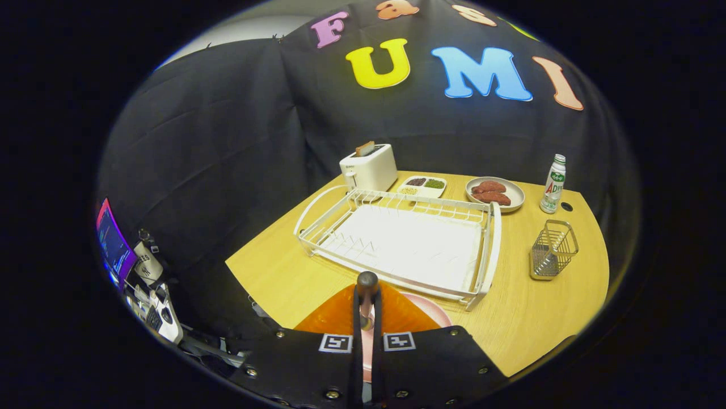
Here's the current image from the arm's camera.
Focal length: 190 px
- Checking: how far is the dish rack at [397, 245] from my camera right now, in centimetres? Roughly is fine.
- 42 cm or so.
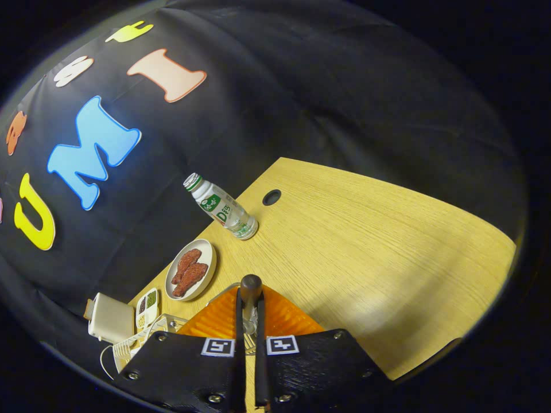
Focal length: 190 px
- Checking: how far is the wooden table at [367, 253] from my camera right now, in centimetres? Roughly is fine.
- 23 cm or so.
